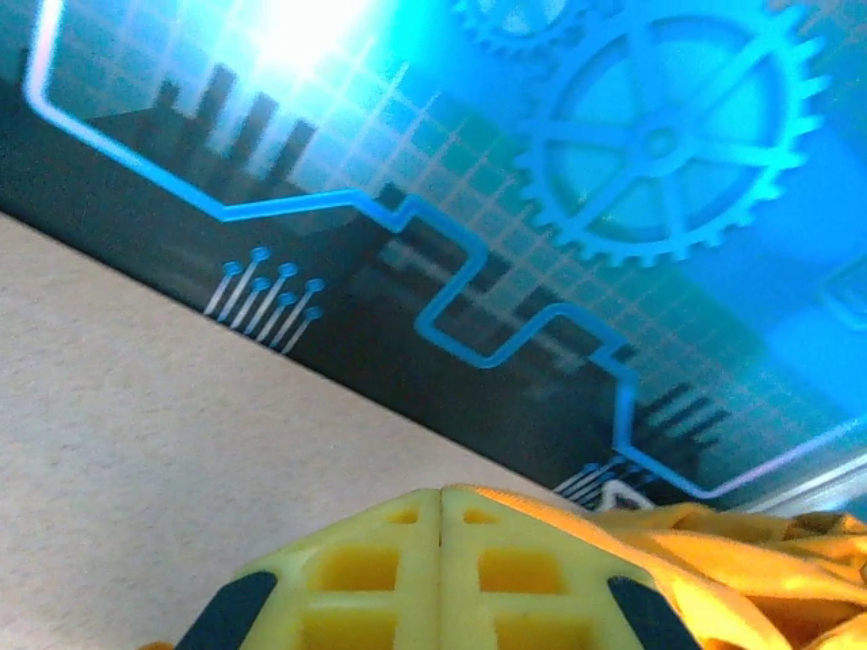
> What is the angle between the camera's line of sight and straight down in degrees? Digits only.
58
